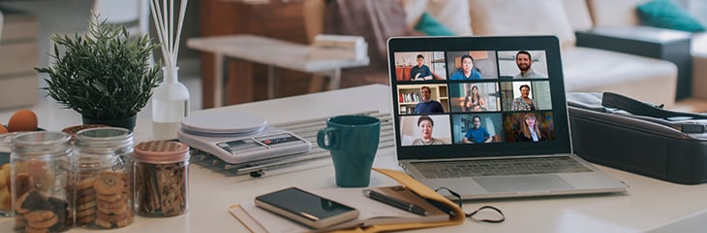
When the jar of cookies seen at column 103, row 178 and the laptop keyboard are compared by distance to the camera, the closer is the jar of cookies.
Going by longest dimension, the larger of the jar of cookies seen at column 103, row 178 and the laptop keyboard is the laptop keyboard.
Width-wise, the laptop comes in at twenty-six centimetres.
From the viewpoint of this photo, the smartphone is one hundred seventy-one centimetres away.
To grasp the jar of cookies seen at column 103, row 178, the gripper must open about seven centimetres.
